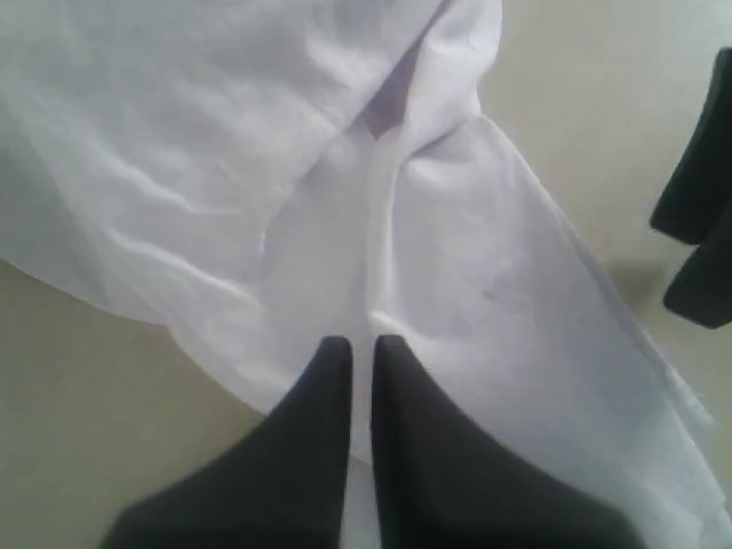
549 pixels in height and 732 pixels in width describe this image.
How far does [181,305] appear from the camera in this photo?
0.223m

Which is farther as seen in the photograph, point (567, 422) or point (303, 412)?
point (567, 422)

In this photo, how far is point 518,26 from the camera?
30.8 centimetres

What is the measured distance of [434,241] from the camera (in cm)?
24.4

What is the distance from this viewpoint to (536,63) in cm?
29.6

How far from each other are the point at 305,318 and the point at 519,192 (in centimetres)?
11.3

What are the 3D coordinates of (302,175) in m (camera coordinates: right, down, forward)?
(-0.027, -0.033, 0.252)

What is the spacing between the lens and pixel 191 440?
0.205 meters

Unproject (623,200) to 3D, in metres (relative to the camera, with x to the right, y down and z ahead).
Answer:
(0.119, -0.022, 0.260)

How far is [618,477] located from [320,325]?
0.403 feet

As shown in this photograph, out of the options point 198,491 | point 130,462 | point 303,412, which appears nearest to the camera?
point 198,491

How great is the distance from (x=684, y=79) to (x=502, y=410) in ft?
0.670

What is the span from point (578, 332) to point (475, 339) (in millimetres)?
43

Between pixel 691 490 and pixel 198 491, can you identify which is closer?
pixel 198 491

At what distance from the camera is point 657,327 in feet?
0.761

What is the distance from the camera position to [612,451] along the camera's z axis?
0.688 feet

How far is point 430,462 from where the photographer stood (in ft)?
0.232

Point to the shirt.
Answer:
(230, 172)
